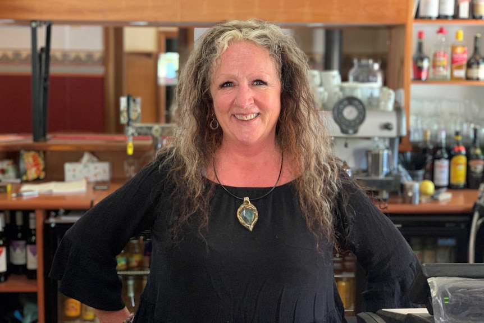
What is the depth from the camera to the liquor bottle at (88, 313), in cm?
333.8
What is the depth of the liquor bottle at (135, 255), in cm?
330.9
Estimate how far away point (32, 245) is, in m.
3.14
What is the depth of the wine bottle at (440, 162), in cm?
362.5
